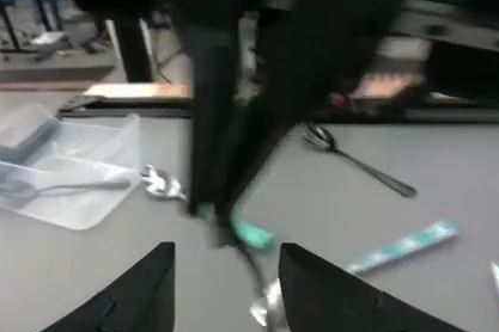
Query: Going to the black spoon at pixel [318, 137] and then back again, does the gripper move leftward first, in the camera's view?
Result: no
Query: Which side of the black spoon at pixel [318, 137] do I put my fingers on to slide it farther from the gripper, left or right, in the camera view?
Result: left
